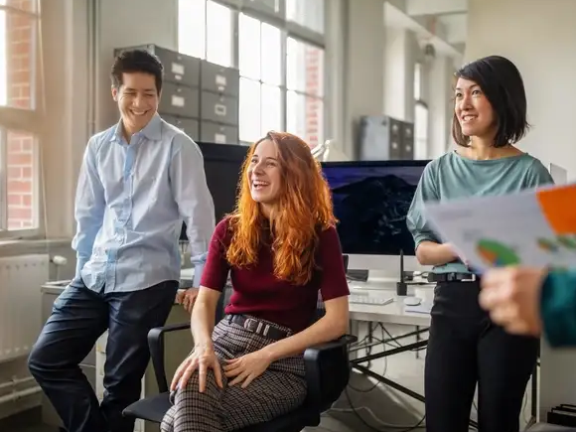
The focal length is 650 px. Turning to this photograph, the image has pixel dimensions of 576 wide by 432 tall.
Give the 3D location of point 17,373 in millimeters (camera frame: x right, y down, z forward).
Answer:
(-1286, 751, 3150)

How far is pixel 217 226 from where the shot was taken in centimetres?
194

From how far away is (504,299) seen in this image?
0.72 m

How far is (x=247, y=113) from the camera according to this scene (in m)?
5.17

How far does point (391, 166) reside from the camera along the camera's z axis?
2.65 meters

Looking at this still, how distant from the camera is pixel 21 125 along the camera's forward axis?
3.22 metres

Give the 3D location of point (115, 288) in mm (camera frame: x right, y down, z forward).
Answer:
(-560, 236, 2143)

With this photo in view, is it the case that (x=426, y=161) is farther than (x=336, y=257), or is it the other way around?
(x=426, y=161)

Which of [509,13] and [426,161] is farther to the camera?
[509,13]

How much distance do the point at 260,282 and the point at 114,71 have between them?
3.04ft

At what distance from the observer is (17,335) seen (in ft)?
9.91

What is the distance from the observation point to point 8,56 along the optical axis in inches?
126

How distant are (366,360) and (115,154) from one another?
1.35m

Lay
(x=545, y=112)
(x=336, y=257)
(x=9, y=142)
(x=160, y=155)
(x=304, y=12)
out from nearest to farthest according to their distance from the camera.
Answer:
1. (x=336, y=257)
2. (x=160, y=155)
3. (x=9, y=142)
4. (x=545, y=112)
5. (x=304, y=12)

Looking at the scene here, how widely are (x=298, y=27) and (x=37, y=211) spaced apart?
10.8ft

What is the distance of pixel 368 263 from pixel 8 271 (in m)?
1.61

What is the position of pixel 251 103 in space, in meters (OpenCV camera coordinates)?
(-0.29, -0.90, 5.24)

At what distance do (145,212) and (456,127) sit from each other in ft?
3.42

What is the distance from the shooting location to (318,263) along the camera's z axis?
1887 mm

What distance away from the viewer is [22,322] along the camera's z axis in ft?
9.98

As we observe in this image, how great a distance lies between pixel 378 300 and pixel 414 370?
5.83 ft

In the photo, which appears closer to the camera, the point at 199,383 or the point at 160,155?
the point at 199,383

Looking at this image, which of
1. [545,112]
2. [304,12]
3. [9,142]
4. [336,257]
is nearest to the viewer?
[336,257]
